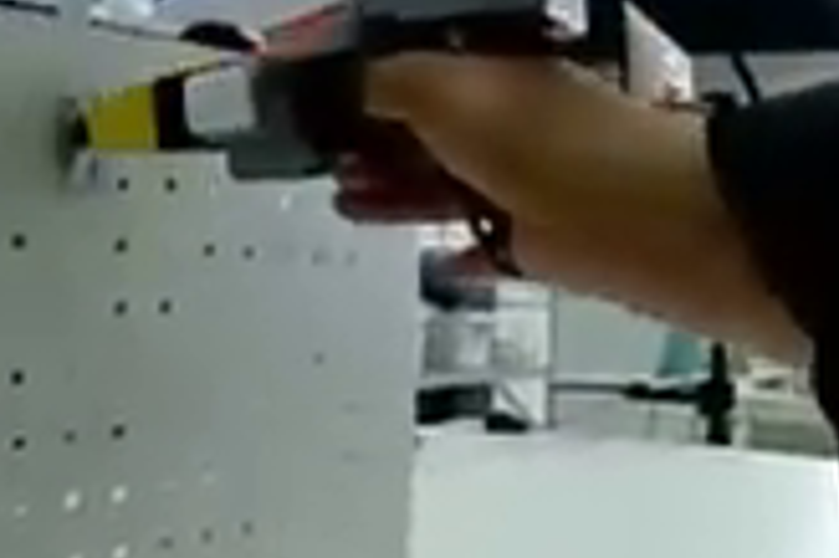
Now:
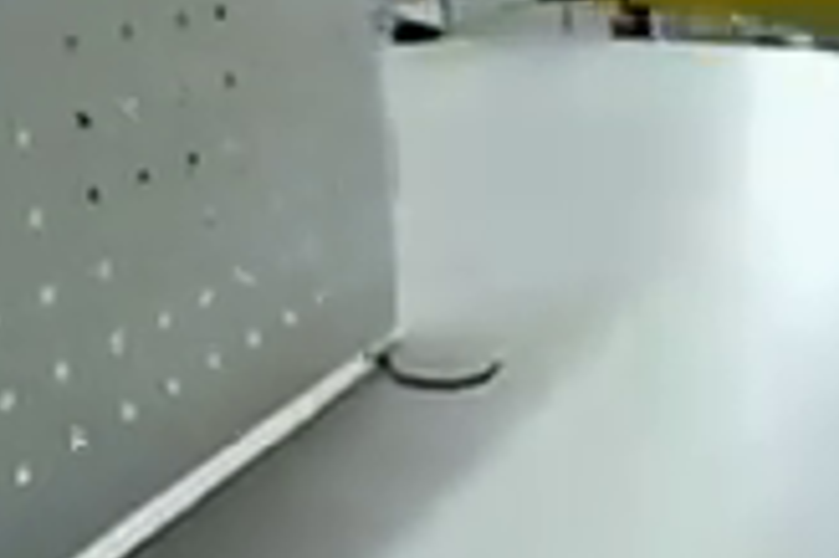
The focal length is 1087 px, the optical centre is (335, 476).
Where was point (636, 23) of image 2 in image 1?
[711, 428]
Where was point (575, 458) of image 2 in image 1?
out of view
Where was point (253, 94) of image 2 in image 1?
[298, 529]
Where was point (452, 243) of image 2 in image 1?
out of view
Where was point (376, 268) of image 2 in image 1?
out of view
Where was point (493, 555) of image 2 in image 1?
out of view
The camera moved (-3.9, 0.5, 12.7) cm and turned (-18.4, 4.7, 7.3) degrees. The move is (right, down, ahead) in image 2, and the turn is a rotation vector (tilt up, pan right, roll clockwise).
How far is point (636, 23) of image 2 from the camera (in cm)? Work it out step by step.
Match in image 1: (711, 428)
Lens distortion: too large to triangulate
Depth ≈ 209.3 cm
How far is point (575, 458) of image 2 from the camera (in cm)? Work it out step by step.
Match in image 1: out of view, so can't triangulate
Depth ≈ 42.3 cm
